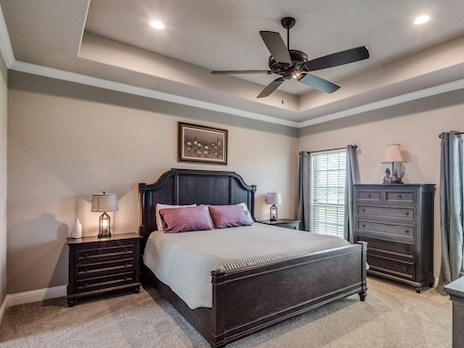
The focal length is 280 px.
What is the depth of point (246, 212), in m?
4.69
